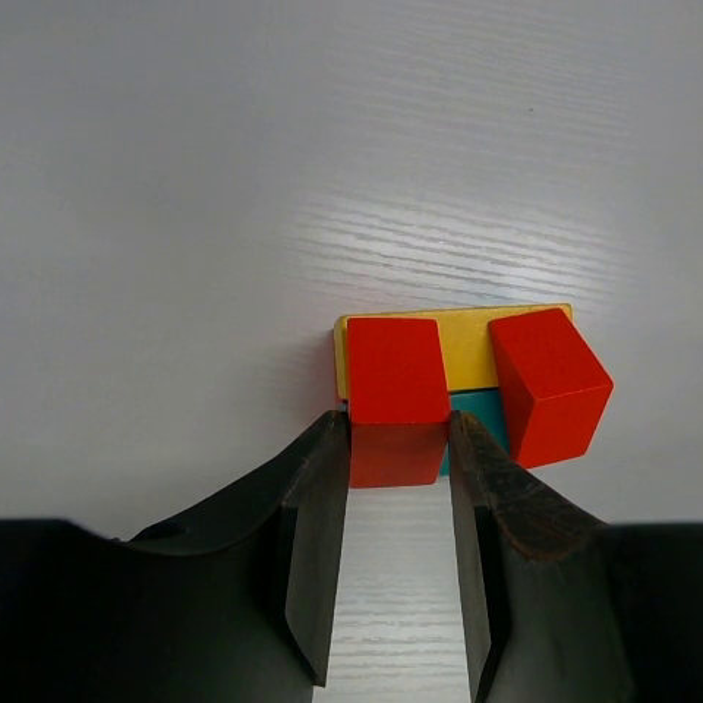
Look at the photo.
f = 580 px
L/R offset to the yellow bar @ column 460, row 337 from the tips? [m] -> 0.019 m to the right
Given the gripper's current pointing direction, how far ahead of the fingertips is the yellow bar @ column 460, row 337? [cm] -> 3.5 cm
